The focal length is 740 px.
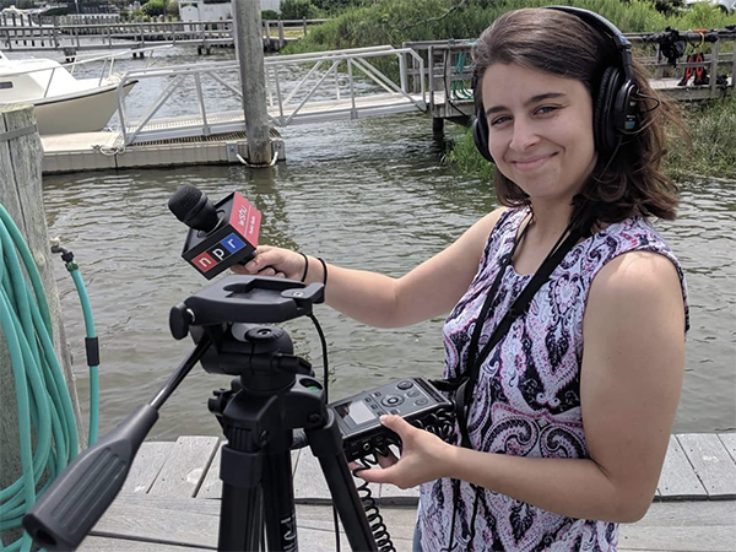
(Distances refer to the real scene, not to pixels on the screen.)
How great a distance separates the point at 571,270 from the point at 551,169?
0.53 feet

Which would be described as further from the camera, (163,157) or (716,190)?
(163,157)

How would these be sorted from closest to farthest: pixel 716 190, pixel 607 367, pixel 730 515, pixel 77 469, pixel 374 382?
1. pixel 77 469
2. pixel 607 367
3. pixel 730 515
4. pixel 374 382
5. pixel 716 190

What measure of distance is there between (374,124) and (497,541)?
13215mm

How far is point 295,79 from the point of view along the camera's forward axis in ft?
70.8

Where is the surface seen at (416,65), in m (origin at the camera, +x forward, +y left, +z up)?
(14.19, -0.93, 4.06)

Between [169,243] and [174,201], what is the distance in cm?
662

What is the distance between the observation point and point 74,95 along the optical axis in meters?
12.5

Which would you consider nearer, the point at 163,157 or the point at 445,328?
the point at 445,328

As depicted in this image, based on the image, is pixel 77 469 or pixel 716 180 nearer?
pixel 77 469

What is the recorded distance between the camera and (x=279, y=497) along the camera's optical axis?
1.01 metres

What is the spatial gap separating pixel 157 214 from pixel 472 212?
370 centimetres

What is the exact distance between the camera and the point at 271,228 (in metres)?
7.97

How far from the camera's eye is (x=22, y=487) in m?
2.00

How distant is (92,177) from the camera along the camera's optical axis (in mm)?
10602

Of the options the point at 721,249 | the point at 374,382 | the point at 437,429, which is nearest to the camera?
the point at 437,429

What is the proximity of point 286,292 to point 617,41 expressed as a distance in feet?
2.24

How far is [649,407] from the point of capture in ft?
3.40

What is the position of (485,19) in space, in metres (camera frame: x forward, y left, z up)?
(17.53, -2.79, 6.12)

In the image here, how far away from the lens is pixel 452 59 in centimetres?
1190

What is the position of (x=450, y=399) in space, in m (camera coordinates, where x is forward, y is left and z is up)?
(1.26, -0.14, -0.21)

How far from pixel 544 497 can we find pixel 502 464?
78mm

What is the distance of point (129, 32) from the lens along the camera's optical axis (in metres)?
42.6
